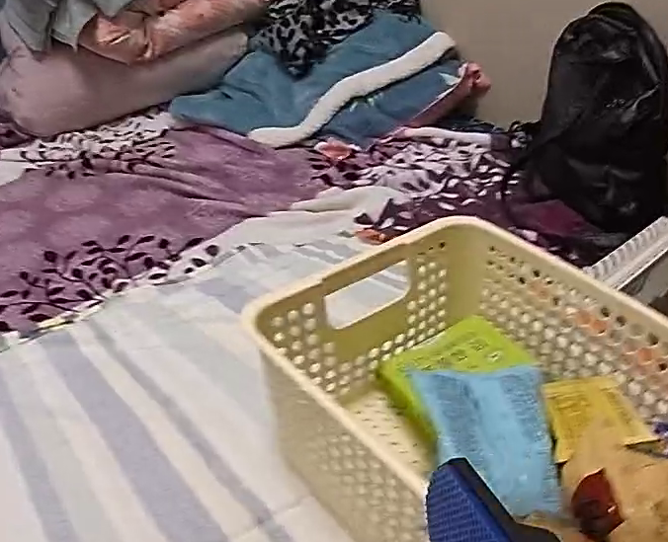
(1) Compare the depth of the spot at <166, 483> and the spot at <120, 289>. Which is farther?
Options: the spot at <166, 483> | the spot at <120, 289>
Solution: the spot at <120, 289>
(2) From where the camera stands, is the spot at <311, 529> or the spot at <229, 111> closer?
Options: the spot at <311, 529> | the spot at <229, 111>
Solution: the spot at <311, 529>
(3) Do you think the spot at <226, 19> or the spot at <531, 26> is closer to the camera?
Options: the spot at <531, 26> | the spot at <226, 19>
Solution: the spot at <531, 26>
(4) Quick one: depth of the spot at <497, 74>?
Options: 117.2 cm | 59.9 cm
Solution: 117.2 cm
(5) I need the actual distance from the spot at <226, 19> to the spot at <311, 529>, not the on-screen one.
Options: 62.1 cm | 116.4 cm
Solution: 116.4 cm
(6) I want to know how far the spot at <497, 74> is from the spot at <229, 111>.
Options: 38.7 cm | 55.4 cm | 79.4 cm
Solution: 55.4 cm
